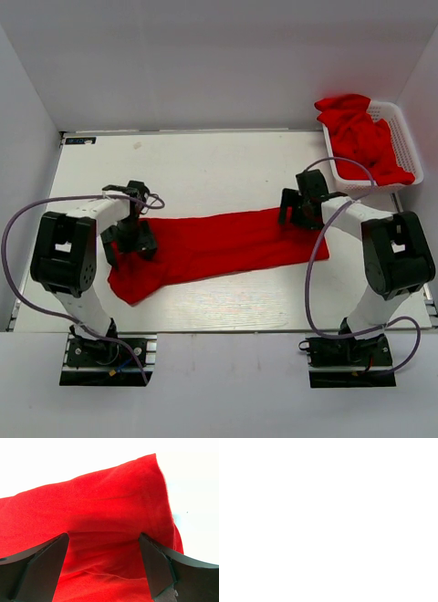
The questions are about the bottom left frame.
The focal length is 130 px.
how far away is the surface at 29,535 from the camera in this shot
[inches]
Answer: approximately 6.3 inches
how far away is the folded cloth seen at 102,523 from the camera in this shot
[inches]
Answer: approximately 5.7 inches
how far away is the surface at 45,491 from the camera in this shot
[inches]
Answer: approximately 5.6 inches
